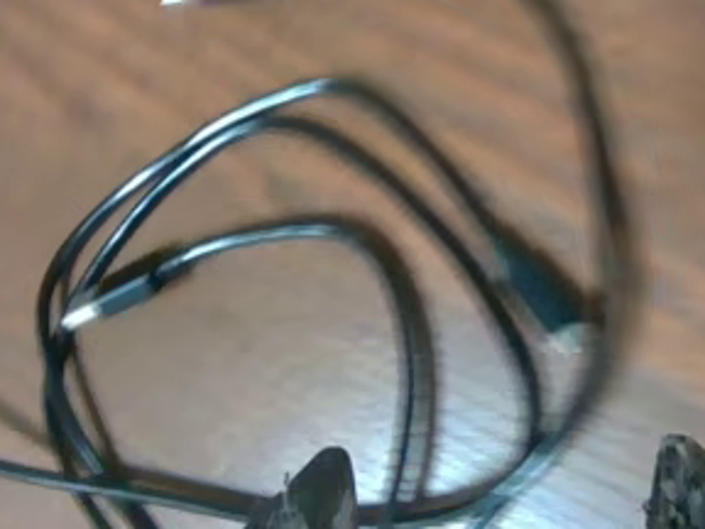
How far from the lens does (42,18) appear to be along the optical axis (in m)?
0.282

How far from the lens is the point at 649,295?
0.622 feet

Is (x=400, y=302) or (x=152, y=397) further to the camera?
(x=152, y=397)

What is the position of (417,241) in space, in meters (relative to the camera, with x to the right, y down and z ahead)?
(0.018, -0.006, 0.218)

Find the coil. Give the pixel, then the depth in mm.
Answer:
(324, 246), 230 mm

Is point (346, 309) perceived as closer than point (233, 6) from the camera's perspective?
Yes

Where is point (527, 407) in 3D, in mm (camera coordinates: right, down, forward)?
(45, 37, 201)

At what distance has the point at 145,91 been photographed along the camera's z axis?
26.1 cm

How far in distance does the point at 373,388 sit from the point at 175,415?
6.4 centimetres

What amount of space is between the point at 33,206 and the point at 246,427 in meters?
0.105

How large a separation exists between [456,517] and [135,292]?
11.6 cm

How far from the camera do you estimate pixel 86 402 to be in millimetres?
261

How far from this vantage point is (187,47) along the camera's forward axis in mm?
256

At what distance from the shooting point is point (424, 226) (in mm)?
217

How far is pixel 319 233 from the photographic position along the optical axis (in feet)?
0.757

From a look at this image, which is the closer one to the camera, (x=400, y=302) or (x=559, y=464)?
(x=559, y=464)

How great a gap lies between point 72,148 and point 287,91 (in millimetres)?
79

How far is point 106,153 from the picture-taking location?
266 millimetres
